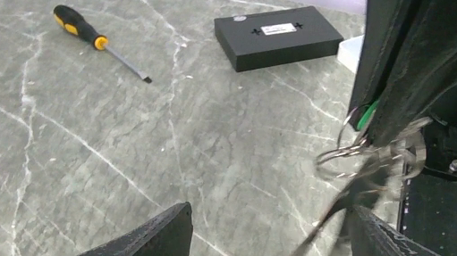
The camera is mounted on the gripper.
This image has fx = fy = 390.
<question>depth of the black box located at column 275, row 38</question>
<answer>52.3 centimeters</answer>
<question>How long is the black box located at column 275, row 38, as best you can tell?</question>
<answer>16.2 centimeters</answer>
